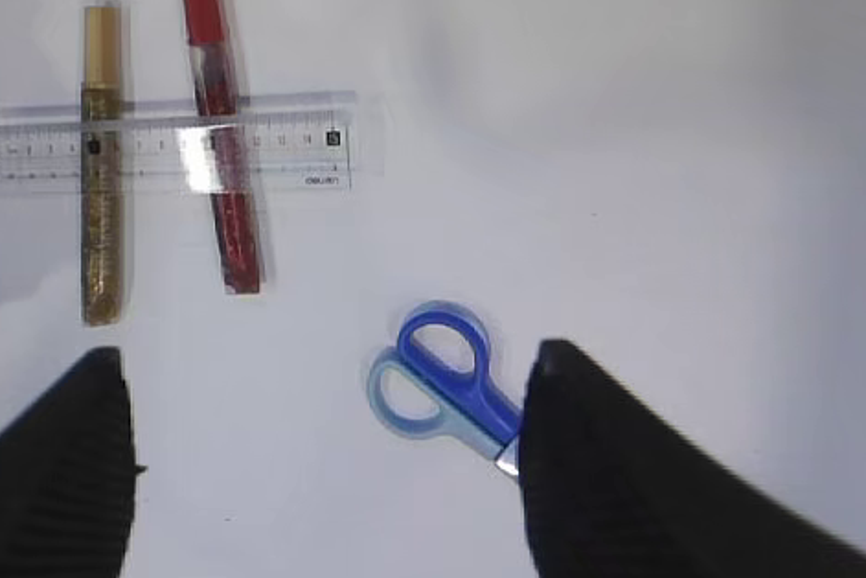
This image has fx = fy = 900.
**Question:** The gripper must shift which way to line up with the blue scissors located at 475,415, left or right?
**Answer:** right

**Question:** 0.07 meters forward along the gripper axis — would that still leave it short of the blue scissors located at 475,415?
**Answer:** yes

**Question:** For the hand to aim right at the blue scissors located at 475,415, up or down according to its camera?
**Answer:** down

